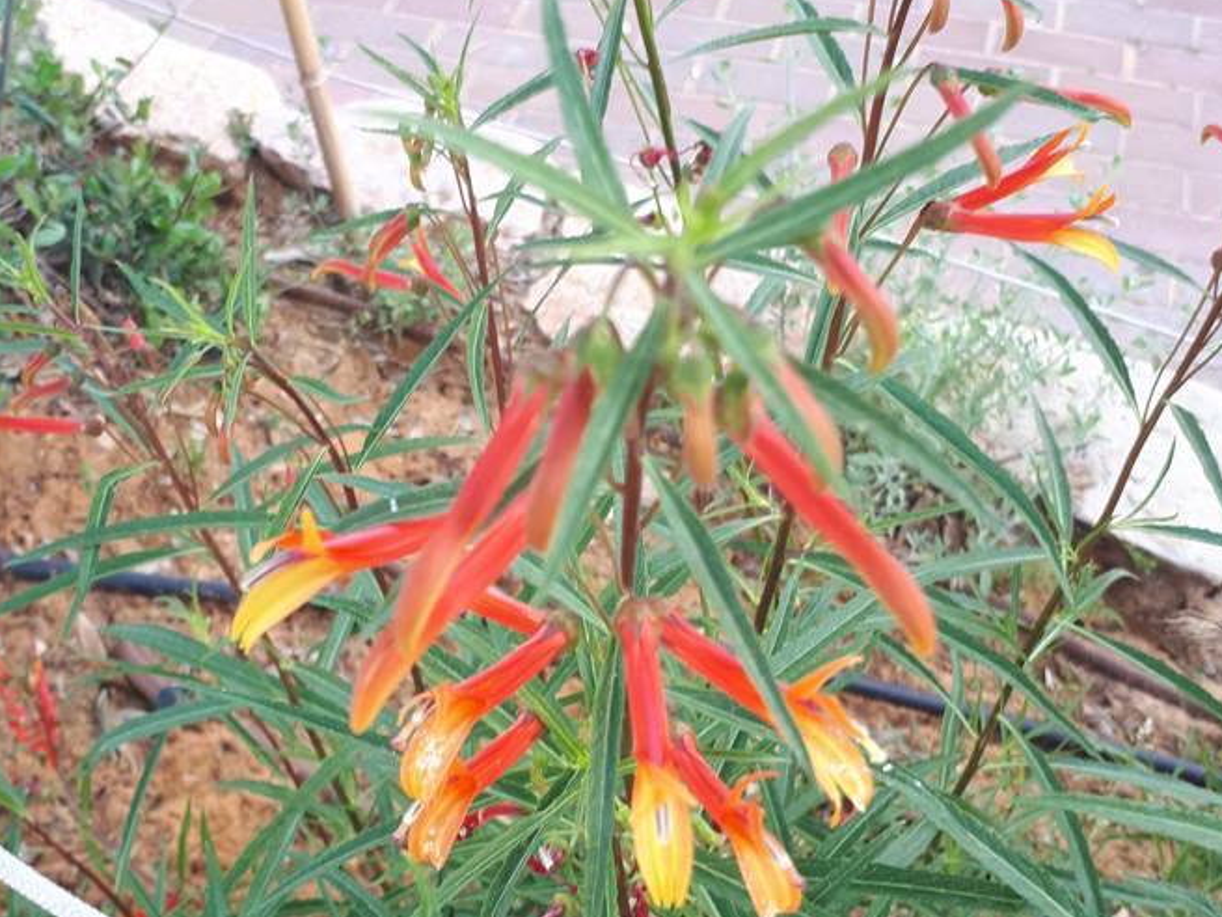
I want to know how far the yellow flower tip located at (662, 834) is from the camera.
28.0 centimetres
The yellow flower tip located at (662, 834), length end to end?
1.9 centimetres
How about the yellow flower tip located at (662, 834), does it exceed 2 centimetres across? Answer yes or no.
No
